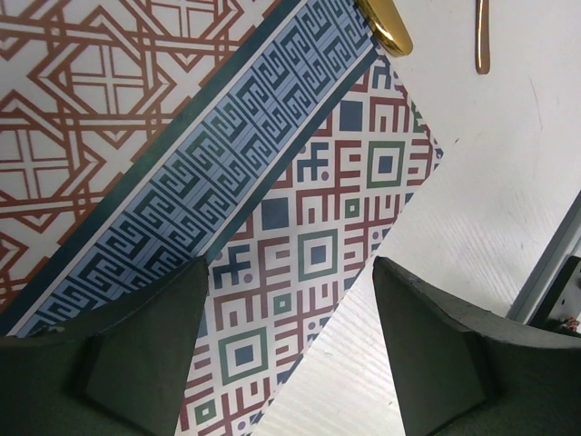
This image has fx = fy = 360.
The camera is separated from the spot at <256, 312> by 7 inches.
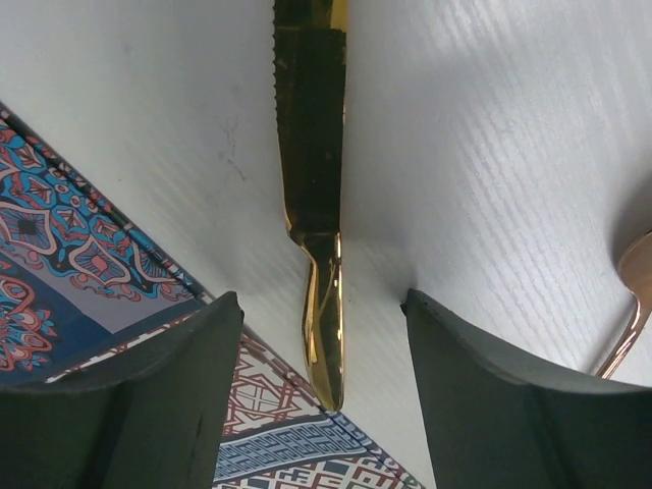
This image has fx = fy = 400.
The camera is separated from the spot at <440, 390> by 4 inches.
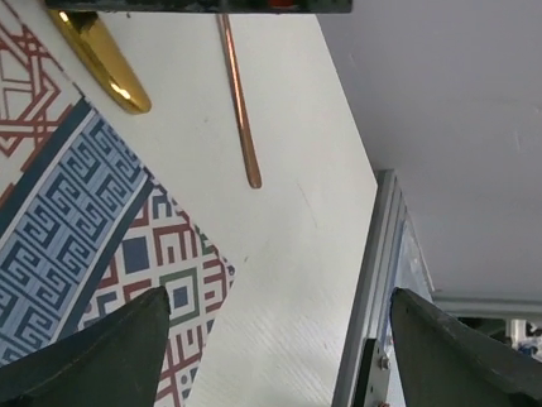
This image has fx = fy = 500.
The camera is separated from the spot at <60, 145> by 7 inches.
